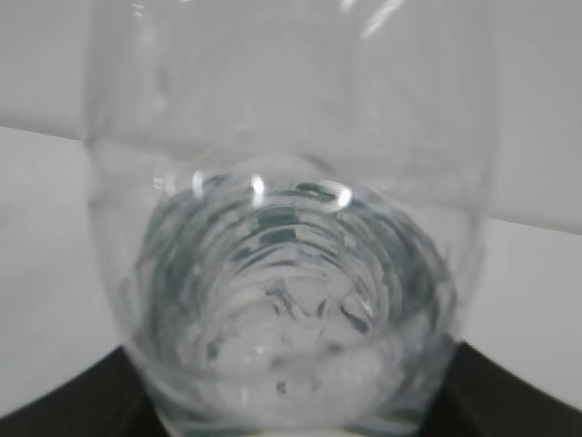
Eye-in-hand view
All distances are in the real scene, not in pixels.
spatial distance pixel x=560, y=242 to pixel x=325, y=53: 0.292 m
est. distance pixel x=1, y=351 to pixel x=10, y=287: 0.077 m
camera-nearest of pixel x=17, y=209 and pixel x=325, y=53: pixel x=325, y=53
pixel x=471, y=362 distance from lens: 0.079 m
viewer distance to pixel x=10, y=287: 0.369 m
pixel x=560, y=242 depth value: 0.439 m
